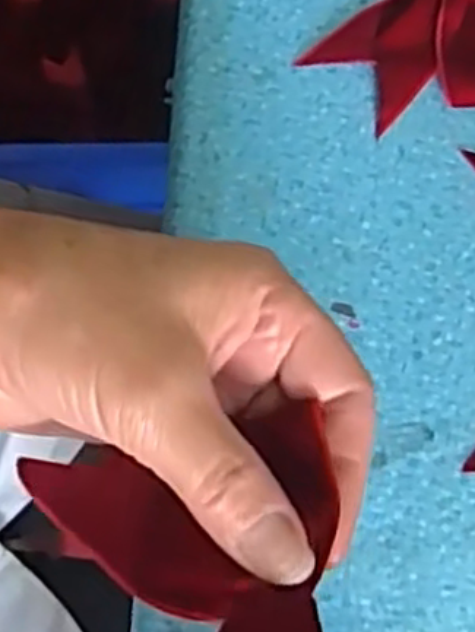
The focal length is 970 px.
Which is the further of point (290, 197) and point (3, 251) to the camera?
point (290, 197)

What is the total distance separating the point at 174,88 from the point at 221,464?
172 millimetres

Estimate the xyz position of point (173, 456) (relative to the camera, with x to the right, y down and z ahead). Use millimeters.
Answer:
(-16, 35, 243)

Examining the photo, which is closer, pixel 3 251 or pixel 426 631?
pixel 3 251

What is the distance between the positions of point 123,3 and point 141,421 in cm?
84.1

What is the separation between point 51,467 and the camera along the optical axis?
26.9 cm

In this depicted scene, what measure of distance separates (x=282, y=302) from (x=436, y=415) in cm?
10.6

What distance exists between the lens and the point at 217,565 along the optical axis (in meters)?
0.25

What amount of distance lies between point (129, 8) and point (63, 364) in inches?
32.42

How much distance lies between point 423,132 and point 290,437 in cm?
14.6

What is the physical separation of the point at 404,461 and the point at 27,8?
85.8 cm

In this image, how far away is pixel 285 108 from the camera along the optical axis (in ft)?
1.17

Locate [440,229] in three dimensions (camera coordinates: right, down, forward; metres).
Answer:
(0.074, -0.032, 0.350)

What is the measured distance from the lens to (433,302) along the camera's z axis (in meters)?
0.35

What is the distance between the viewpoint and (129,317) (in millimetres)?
241

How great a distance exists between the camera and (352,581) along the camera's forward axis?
13.14 inches

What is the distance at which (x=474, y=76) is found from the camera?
1.144ft

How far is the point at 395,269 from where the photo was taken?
0.35 metres

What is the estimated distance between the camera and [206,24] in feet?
1.18

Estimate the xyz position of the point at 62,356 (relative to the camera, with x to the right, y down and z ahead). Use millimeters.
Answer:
(-43, 10, 237)
